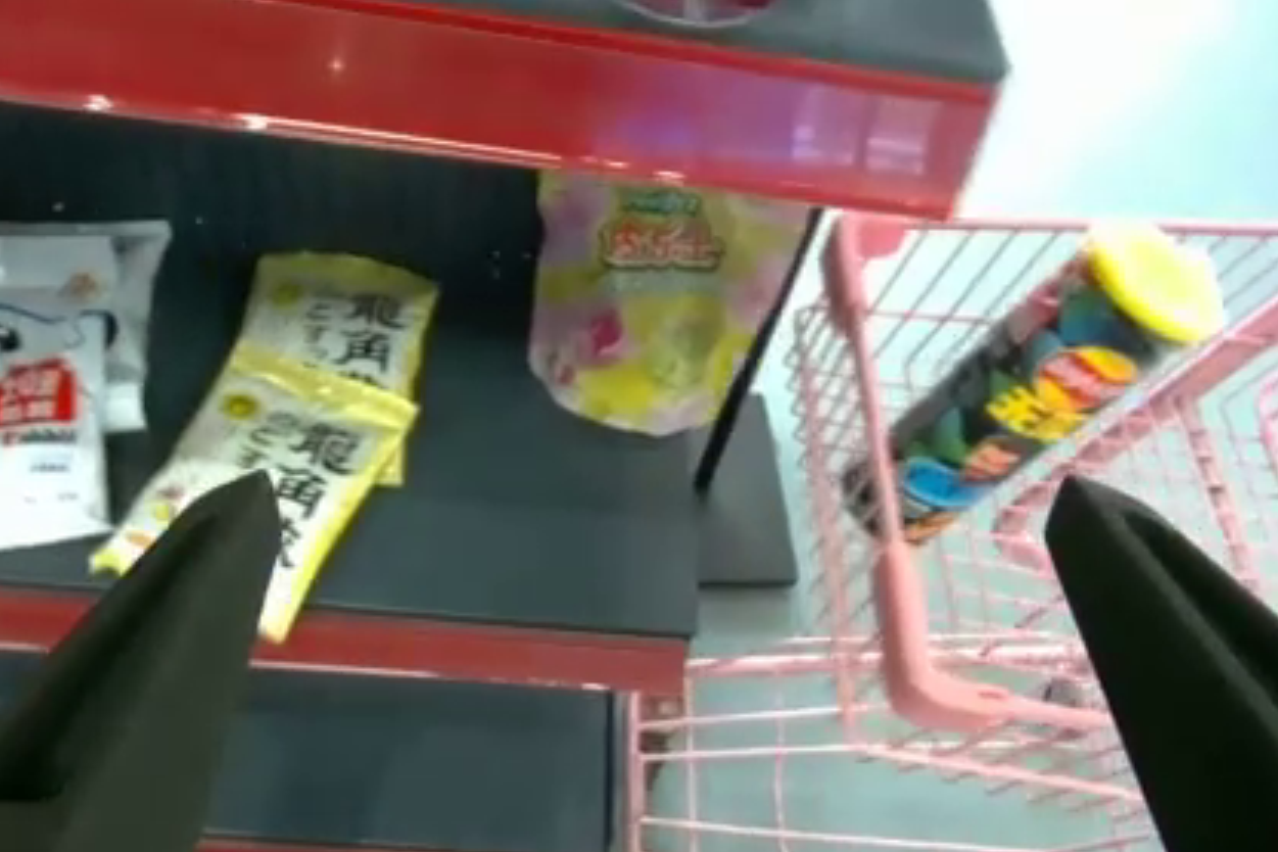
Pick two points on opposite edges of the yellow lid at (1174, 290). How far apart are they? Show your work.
Actual span ≈ 7.1 cm
Edge pixels: (1090, 245), (1225, 317)
Span in pixels = √((1225 − 1090)² + (317 − 245)²) = 153 px
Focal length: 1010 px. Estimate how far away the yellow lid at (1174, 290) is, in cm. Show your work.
Distance = focal length × actual span ÷ span in pixels = 1010 × 7.1 ÷ 153 = 46.9 cm
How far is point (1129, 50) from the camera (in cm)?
213.4
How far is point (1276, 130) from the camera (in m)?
2.074
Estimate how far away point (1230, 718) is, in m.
0.089
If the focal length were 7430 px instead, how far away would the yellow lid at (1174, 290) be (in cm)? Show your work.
Distance = focal length × actual span ÷ span in pixels = 7430 × 7.1 ÷ 153 = 344.8 cm
